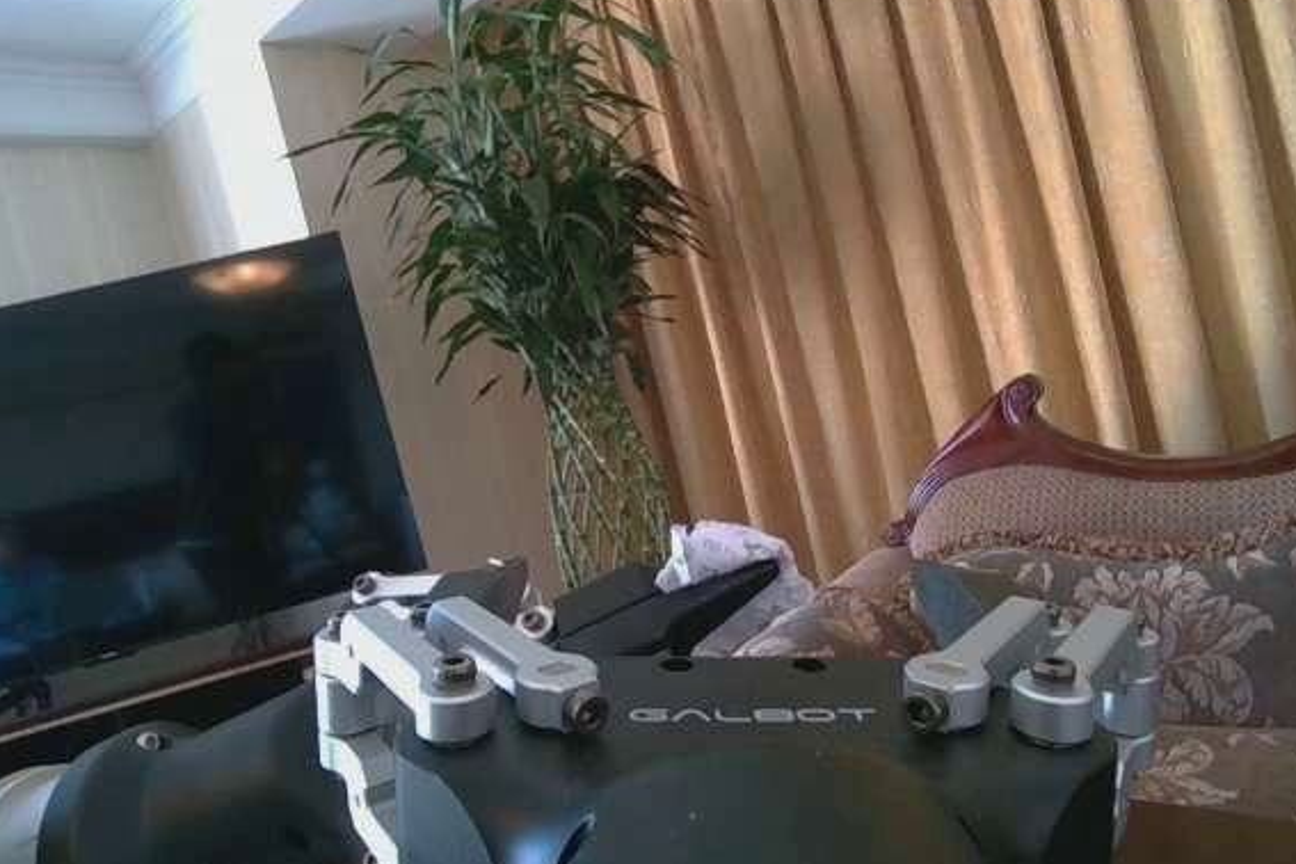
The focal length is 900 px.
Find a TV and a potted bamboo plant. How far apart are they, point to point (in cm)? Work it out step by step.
TV: at (177, 460), depth: about 224.1 cm
Potted bamboo plant: at (529, 218), depth: about 206.3 cm
Gap across the image: about 108.8 cm
Depth gap = 224.1 - 206.3 = 17.8 cm
Straight-line distance = sqrt(gap across the image^2 + depth gap^2) = sqrt(108.8^2 + 17.8^2) = 110.2 cm
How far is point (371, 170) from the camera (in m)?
2.677
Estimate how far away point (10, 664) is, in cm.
215.5
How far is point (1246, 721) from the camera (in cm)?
121.5
